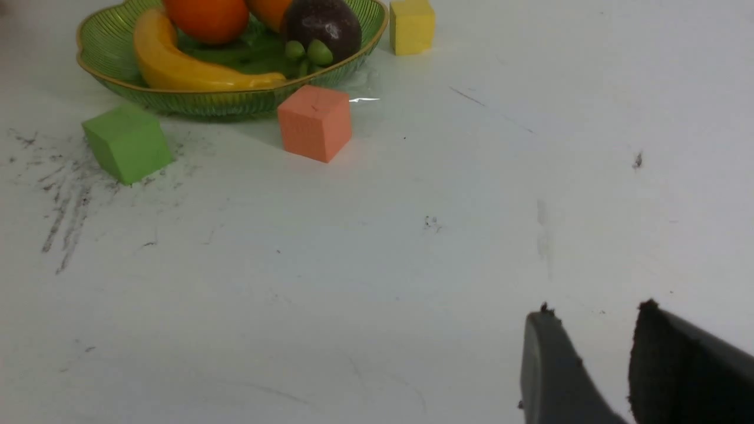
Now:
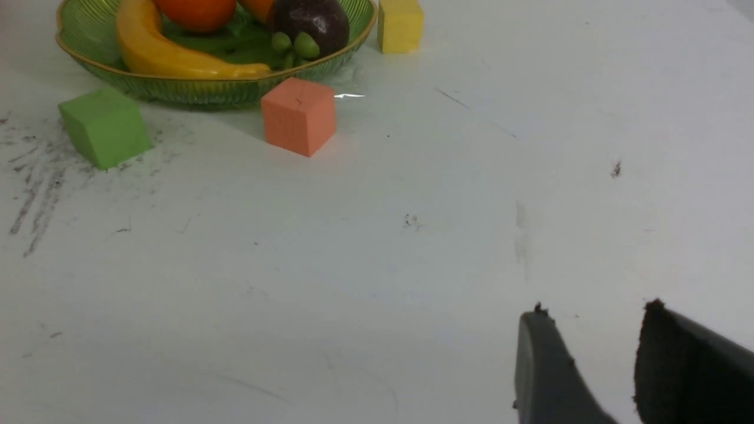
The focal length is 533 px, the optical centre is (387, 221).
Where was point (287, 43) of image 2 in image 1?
[301, 51]
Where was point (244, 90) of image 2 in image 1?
[260, 100]
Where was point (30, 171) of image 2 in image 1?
[59, 190]
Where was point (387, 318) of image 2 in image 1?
[410, 321]
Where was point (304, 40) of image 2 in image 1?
[317, 47]
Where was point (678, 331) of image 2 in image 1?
on the gripper
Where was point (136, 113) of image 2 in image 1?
[157, 128]
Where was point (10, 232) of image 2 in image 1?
[43, 250]
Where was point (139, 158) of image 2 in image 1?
[161, 171]
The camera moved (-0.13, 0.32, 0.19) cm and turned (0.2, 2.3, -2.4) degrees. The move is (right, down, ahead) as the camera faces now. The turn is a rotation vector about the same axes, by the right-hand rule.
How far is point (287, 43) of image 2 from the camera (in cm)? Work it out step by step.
Match in image 1: (301, 51)
Lens distortion: small
Without the rotation = (301, 51) rotated by (-0.2, -2.3, 2.4) degrees = (286, 48)
Shift in y = 48 − 43 = 5 px, too small to triangulate
Estimated depth ≈ 39.9 cm
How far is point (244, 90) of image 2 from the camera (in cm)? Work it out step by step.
Match in image 1: (260, 100)
Lens distortion: small
Without the rotation = (260, 100) rotated by (-0.2, -2.3, 2.4) degrees = (242, 95)
Shift in y = 95 − 90 = 5 px, too small to triangulate
Estimated depth ≈ 37.2 cm
